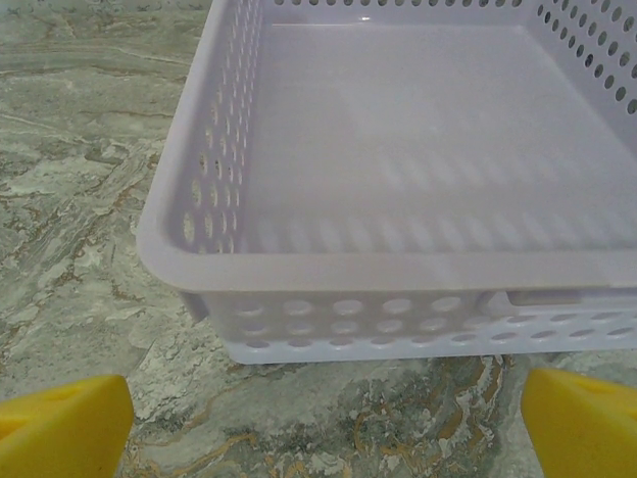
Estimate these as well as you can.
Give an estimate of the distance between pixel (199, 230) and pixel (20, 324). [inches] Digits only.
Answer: 4.3
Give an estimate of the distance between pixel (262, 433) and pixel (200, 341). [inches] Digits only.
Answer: 1.8
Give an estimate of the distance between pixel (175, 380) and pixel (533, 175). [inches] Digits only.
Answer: 8.4
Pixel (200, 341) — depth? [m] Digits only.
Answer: 0.166
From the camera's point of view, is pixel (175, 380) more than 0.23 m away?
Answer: no
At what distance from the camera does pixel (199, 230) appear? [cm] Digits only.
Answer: 12.5
